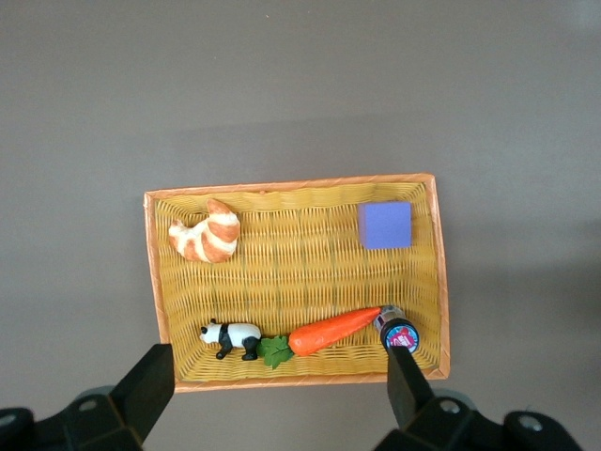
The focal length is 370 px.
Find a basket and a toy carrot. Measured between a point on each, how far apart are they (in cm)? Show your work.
Basket: pixel (299, 270), depth ≈ 55.4 cm
Toy carrot: pixel (317, 335), depth ≈ 53.0 cm
Difference across the image ≈ 9.7 cm
Depth difference = 55.4 − 53.0 = 2.4 cm
Total distance = √(difference across the image² + depth difference²) = √(9.7² + 2.4²) = 10.0 cm
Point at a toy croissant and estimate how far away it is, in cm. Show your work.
Pixel: (209, 241)
Edge pixels: (179, 252), (236, 218)
Apparent size = √((236 − 179)² + (252 − 218)²) = 66 px
True size ≈ 9.7 cm
Depth = focal length × true size / apparent size = 370 × 9.7 / 66 = 54.4 cm
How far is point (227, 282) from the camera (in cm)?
55.6
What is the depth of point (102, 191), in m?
0.556
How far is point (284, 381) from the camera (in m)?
0.501
